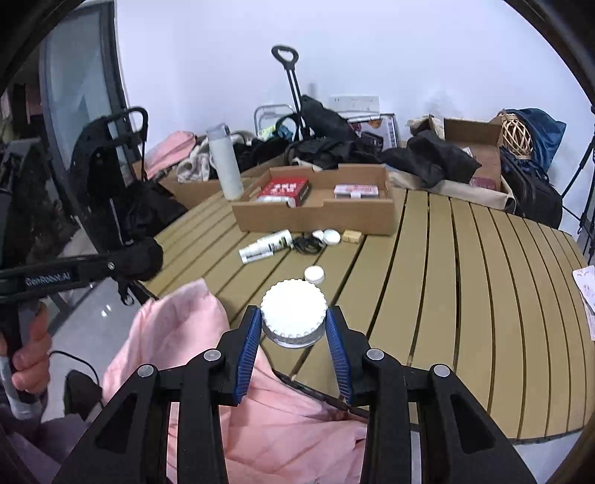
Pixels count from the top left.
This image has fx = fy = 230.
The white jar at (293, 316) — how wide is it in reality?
1.3 inches
